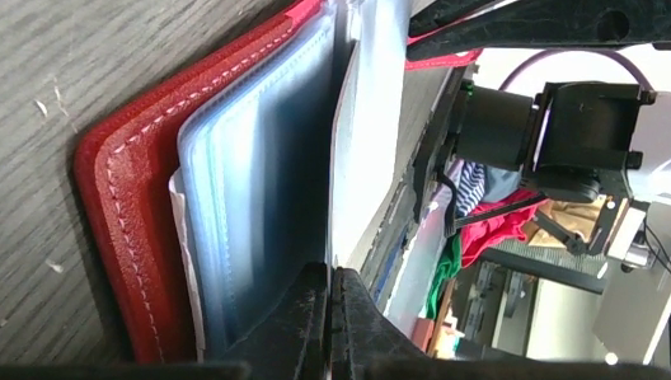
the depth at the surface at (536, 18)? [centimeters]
15.4 cm
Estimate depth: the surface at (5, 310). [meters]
0.067 m
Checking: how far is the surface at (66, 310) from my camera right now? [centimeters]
7.8 cm
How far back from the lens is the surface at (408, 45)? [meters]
0.196 m
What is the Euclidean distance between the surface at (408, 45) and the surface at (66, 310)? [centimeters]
15.1 cm
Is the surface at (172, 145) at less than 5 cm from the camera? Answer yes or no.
No
